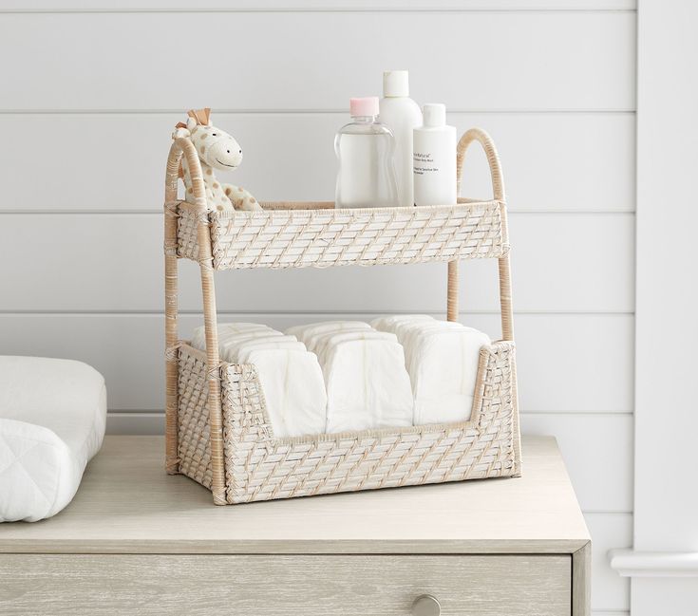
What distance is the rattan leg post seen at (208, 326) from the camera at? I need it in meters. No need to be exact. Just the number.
1.6
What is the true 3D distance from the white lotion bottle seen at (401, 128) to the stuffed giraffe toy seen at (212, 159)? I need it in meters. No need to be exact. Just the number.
0.2
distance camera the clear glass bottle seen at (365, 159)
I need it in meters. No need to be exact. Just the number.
1.7
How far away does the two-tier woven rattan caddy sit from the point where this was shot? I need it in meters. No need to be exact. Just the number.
1.6
